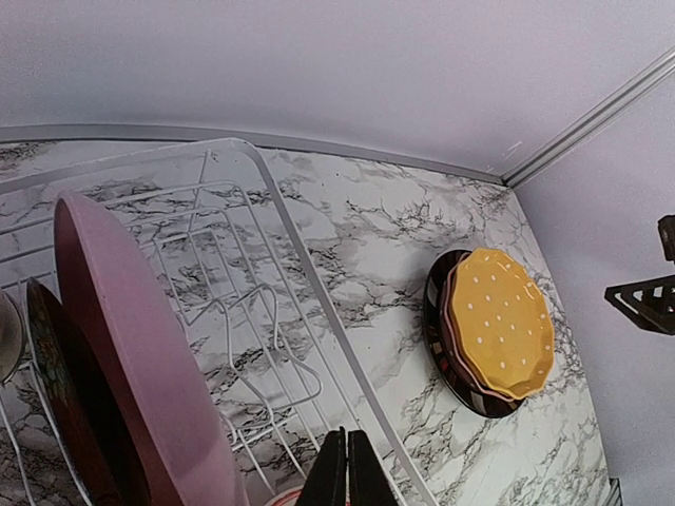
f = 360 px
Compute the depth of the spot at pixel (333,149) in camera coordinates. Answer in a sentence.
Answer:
Relative to the camera, the spot at pixel (333,149) sits at a depth of 453 mm.
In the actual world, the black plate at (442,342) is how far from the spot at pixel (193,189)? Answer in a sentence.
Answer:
The spot at pixel (193,189) lies at a distance from the black plate at (442,342) of about 300 mm.
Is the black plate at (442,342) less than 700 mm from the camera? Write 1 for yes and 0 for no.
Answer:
1
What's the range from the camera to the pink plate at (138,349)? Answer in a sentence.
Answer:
From where the picture was taken, the pink plate at (138,349) is about 72 mm away.
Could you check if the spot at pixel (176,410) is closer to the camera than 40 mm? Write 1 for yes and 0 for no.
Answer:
0
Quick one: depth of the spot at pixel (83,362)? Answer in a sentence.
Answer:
From where the picture was taken, the spot at pixel (83,362) is about 109 mm away.
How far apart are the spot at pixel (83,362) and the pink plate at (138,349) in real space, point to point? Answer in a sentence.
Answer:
In the real scene, the spot at pixel (83,362) and the pink plate at (138,349) are separated by 67 mm, point to point.
